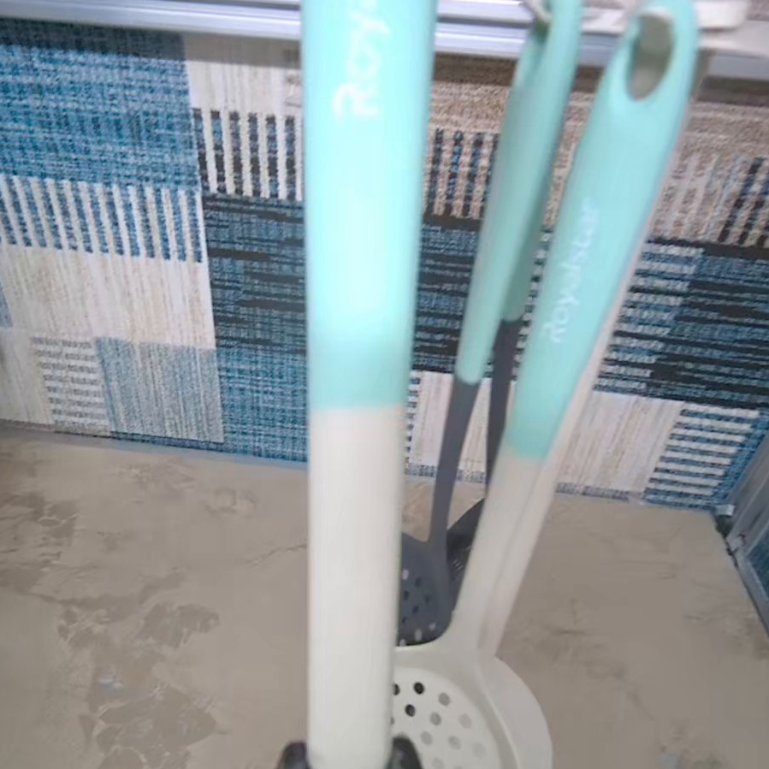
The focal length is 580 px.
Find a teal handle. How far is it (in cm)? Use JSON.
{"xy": [630, 137], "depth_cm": 13.3}
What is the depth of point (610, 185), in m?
0.139
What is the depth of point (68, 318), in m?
0.587
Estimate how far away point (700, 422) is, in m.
0.576
